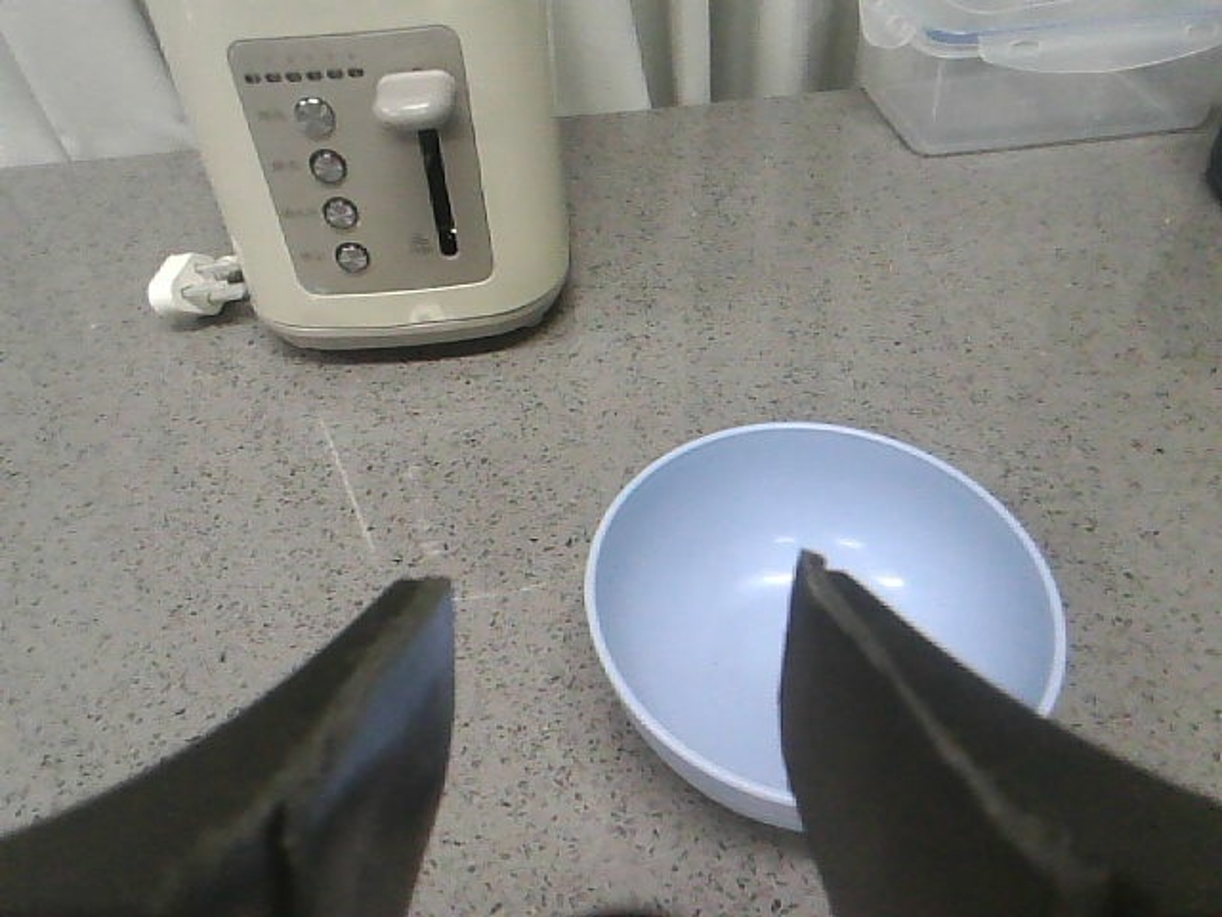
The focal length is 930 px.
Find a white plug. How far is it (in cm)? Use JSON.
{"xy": [193, 285], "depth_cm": 45.4}
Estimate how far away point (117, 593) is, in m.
0.35
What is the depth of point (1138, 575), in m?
0.33
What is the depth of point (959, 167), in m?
0.56
